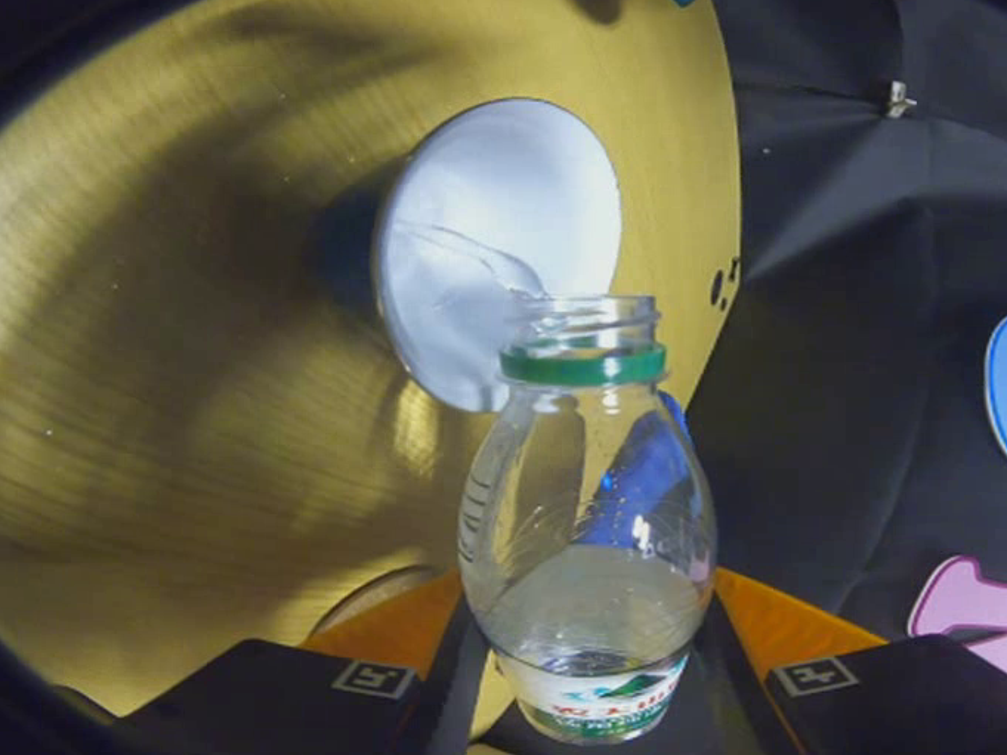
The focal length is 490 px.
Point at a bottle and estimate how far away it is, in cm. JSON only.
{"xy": [589, 523], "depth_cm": 9.8}
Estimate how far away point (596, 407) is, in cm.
9.6
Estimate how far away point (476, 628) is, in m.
0.116
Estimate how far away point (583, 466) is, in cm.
9.7
